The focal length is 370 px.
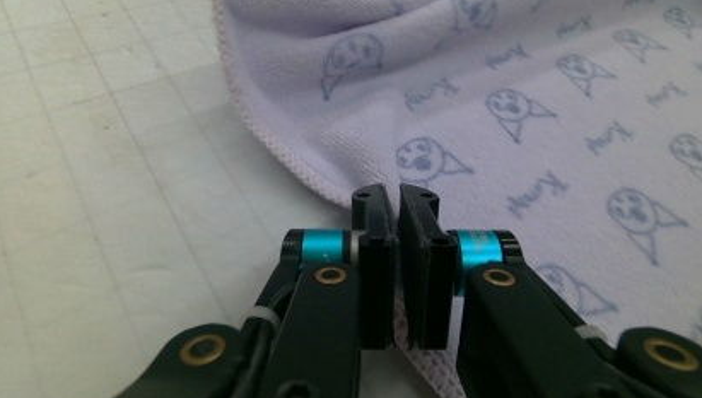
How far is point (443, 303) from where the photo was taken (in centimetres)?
7.6

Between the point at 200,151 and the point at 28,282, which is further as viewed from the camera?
the point at 200,151

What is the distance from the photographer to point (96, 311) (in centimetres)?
9.3

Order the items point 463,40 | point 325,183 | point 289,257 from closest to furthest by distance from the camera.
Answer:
1. point 289,257
2. point 325,183
3. point 463,40

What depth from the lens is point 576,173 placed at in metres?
0.138

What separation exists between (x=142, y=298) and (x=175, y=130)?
5.8 centimetres

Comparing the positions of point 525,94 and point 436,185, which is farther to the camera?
point 525,94

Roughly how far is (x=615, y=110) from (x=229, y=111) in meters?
0.170

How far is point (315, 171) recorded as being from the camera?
10.3 cm

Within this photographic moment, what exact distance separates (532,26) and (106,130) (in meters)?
0.189

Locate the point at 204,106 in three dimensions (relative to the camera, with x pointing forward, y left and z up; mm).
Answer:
(134, 53, 33)

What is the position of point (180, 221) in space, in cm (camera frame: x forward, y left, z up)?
(10.9, 5.0, -0.7)

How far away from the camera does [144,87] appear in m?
0.135

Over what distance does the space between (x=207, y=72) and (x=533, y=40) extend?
15.3 cm

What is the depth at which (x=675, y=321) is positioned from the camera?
10.1cm

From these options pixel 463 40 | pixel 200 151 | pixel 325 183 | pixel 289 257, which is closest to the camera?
pixel 289 257

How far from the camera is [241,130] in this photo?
0.122m

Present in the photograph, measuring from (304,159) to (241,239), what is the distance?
0.030 meters

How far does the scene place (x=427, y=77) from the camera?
0.155 m

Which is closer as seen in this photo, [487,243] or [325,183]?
[487,243]

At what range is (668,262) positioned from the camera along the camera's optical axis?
0.117m

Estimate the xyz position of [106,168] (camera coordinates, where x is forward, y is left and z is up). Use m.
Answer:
(0.115, 0.075, 0.009)

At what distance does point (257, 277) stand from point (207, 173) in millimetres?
39
